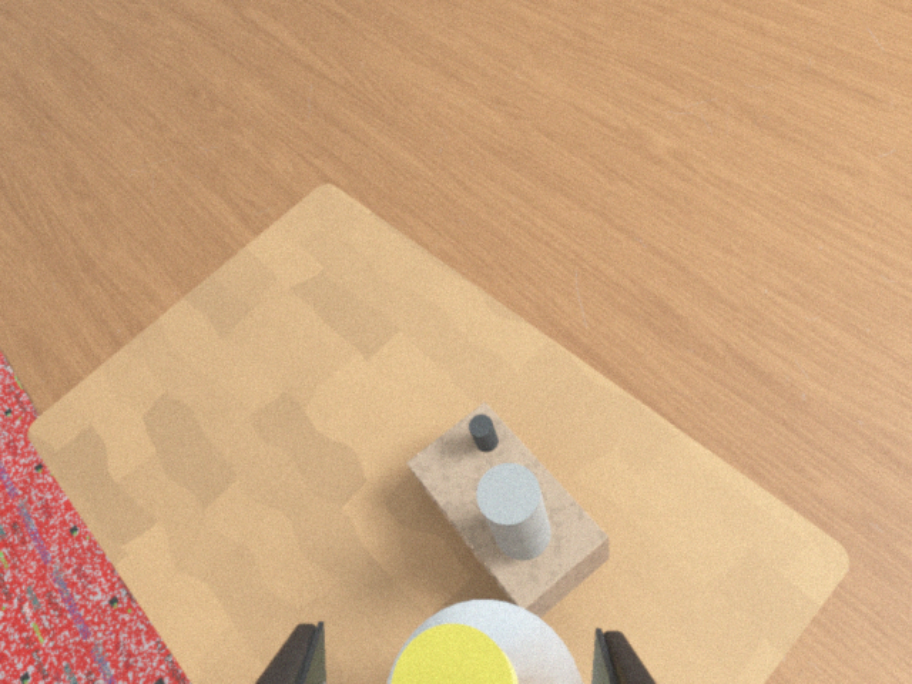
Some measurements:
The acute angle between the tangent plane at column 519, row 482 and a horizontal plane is 0°.
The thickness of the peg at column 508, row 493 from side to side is 2.4 centimetres.
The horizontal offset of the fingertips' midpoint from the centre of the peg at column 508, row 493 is 7.0 centimetres.
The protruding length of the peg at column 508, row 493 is 5.1 centimetres.
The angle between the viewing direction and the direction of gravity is 33°.
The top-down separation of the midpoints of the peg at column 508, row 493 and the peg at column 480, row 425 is 4.6 centimetres.
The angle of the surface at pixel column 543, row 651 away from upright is 29°.
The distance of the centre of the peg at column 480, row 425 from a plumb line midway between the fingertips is 11.5 centimetres.
